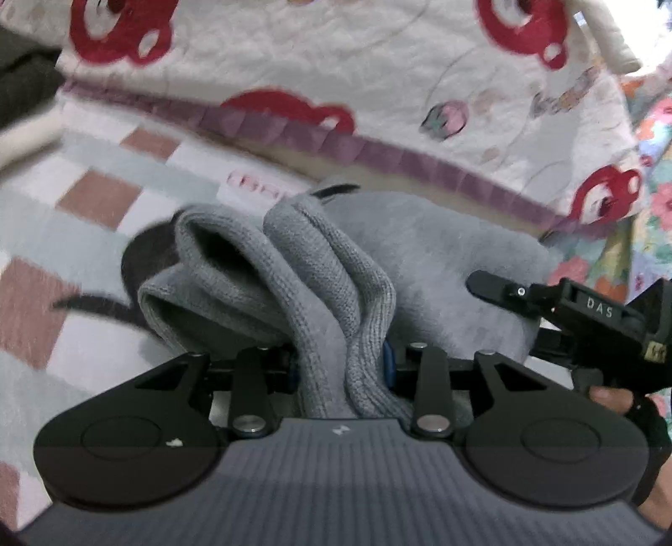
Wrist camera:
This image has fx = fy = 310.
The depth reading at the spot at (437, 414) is 6.3 cm.
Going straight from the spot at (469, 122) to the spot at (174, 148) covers 43.8 cm.
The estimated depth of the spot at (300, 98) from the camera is 39.6 cm.
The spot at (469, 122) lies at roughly 44.3 cm from the camera.
